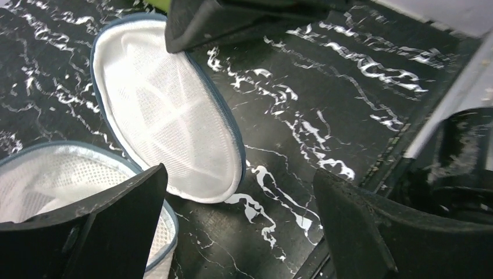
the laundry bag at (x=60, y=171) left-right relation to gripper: Left.
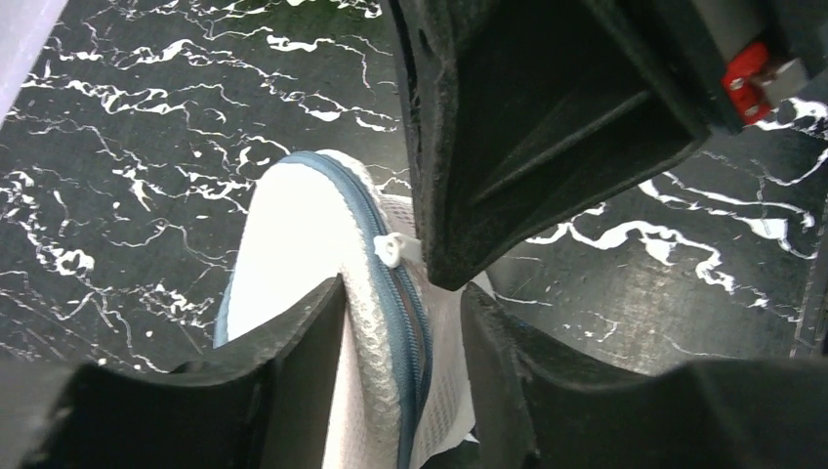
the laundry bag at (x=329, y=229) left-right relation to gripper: Left.
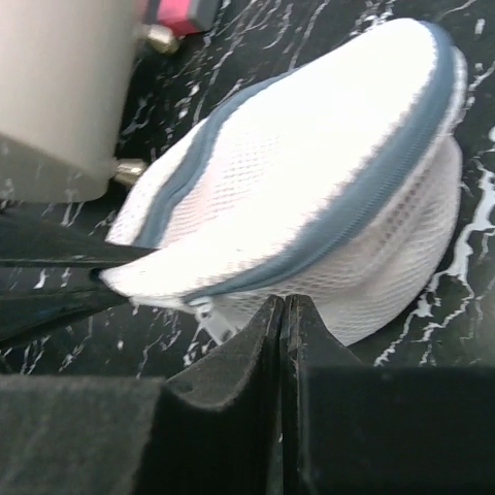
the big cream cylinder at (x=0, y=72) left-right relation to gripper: Left.
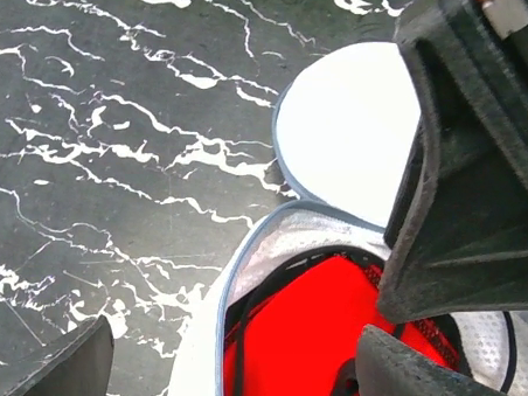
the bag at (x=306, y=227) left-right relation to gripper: Right.
